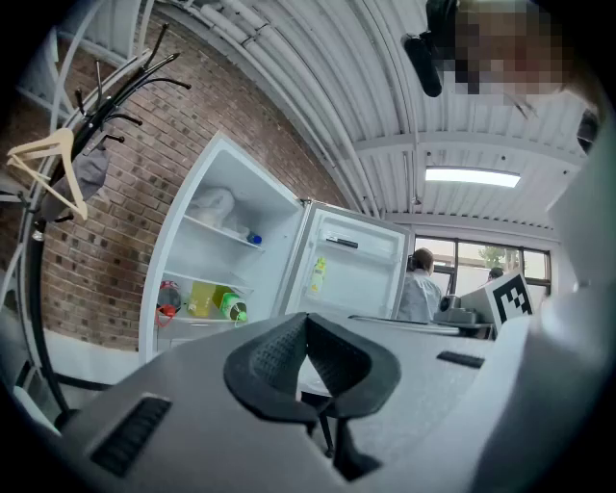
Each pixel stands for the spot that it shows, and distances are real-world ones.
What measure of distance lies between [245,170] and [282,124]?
1.130 metres

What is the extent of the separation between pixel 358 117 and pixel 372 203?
4.487 ft

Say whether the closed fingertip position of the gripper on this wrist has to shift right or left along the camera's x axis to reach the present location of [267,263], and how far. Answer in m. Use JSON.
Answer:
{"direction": "left", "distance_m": 0.204}

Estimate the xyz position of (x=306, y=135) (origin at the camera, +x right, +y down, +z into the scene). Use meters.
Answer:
(-0.011, -1.206, 1.377)

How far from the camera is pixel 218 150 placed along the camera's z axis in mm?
358

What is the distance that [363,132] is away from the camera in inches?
57.49

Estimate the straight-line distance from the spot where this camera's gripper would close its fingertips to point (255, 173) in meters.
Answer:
0.517

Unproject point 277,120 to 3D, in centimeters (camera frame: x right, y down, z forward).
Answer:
(-27.8, -115.8, 110.0)

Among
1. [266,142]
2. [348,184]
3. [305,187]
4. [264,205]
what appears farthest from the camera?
[348,184]

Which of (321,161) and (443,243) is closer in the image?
(321,161)

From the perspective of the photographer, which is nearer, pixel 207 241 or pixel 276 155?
pixel 207 241

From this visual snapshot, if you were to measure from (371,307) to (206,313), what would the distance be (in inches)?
27.45

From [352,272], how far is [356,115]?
5.735ft

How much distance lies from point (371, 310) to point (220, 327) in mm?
679

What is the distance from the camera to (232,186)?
571mm

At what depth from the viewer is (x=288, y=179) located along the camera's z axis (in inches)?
52.29

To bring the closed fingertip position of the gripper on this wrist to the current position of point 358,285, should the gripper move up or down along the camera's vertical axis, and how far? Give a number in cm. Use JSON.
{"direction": "down", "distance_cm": 10.8}

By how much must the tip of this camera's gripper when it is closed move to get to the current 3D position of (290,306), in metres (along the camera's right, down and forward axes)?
(-0.077, 0.190, 0.437)

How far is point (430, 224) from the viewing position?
98.71 inches

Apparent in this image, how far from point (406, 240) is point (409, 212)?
9.306 ft

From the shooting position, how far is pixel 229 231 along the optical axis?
626mm

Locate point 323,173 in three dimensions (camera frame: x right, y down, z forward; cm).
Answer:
(21.3, -93.7, 179.2)

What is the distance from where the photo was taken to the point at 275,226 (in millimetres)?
732

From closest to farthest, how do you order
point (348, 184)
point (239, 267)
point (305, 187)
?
point (239, 267), point (305, 187), point (348, 184)

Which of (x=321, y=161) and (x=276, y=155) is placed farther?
(x=321, y=161)

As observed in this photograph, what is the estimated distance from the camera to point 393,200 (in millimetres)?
2546

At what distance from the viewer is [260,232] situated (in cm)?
78.8
